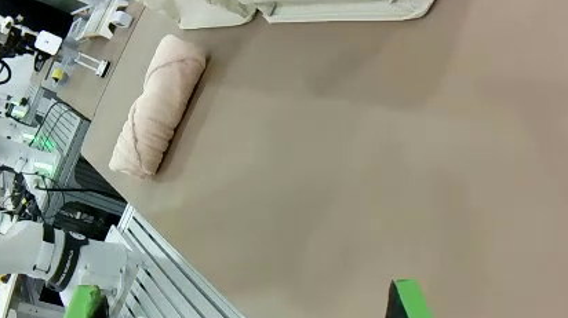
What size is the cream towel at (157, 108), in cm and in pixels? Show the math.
Physical size ≈ 21.0 cm
Edge pixels: (128, 172), (188, 42)
Size in pixels = √((188 − 128)² + (172 − 42)²) = 143 px
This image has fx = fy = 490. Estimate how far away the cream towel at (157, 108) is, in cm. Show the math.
Depth = focal length × physical size / size in pixels = 490 × 21.0 / 143 = 72.0 cm
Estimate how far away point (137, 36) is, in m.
1.175
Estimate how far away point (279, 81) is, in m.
0.558
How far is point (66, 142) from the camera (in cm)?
206.2
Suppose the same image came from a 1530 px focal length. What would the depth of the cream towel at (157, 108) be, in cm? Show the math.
Depth = focal length × physical size / size in pixels = 1530 × 21.0 / 143 = 224.7 cm
